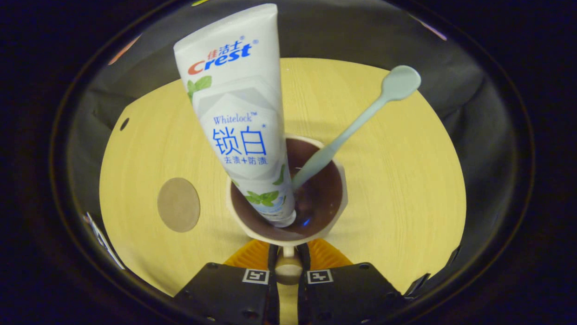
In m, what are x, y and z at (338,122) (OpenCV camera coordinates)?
(0.082, -0.076, 0.237)

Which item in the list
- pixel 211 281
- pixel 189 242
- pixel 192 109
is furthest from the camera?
pixel 192 109

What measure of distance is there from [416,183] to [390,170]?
0.072m

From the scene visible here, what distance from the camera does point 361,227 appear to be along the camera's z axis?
0.586 feet

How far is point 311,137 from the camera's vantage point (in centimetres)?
22.5

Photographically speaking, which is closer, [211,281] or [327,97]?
[211,281]

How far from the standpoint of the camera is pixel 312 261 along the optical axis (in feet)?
0.252

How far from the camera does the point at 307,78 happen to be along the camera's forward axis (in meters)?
0.278

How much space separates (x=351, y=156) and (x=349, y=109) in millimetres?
107

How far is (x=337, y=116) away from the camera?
24.2 cm

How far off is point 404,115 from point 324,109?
0.203 metres

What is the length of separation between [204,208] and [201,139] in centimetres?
12.4

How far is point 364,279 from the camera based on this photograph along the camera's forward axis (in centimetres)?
4.6

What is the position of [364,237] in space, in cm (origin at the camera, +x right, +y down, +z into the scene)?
(10.9, 11.8, 17.3)

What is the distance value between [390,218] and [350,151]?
13.7cm

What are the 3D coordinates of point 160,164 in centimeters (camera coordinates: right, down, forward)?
(-22.3, -0.3, 19.8)

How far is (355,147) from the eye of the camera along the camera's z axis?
22.2 cm

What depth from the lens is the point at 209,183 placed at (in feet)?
0.634

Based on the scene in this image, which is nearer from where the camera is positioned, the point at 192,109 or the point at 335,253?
the point at 335,253

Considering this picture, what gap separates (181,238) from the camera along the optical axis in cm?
15.9

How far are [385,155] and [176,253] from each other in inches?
15.28

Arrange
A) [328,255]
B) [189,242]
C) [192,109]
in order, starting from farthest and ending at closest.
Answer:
[192,109]
[189,242]
[328,255]

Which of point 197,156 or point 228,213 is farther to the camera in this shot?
point 197,156
